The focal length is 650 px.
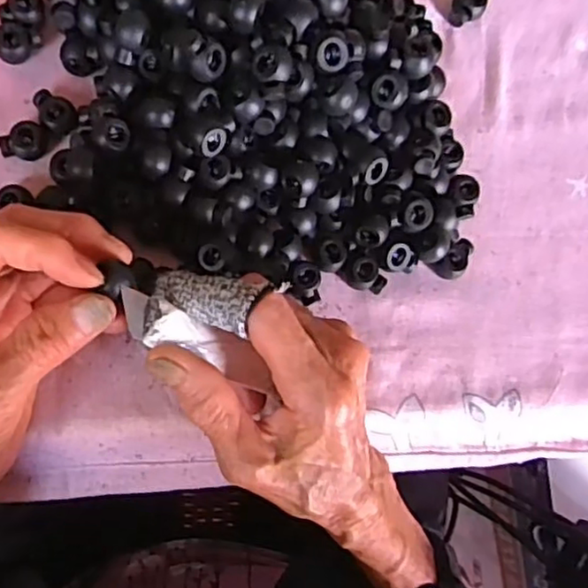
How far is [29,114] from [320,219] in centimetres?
15.1

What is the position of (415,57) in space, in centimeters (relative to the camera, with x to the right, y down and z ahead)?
(5.5, -11.0, 32.9)

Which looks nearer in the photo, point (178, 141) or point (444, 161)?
point (178, 141)

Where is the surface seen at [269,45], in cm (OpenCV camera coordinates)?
(-1.3, -10.7, 30.1)

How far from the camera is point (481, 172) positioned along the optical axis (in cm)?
37.0

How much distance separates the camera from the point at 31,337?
0.756ft

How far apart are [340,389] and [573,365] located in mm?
174

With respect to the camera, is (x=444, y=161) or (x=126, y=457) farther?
(x=444, y=161)

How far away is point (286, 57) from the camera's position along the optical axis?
11.76 inches

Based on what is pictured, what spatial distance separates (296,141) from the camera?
32.2 cm

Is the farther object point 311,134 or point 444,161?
point 444,161

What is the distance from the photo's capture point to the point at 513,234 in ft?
1.21

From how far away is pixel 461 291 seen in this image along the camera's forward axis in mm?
354

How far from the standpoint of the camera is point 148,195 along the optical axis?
0.30m

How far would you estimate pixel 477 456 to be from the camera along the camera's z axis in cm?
36.4

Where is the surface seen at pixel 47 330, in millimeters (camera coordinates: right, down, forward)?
(-93, 14, 233)

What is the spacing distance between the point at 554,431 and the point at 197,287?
23.1cm

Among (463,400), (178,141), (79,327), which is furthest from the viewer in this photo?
(463,400)

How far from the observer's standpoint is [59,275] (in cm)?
23.8

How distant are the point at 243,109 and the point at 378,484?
0.611 ft

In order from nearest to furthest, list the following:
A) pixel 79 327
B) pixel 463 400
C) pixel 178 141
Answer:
pixel 79 327 → pixel 178 141 → pixel 463 400

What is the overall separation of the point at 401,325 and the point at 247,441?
4.79 inches

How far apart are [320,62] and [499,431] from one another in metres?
0.21
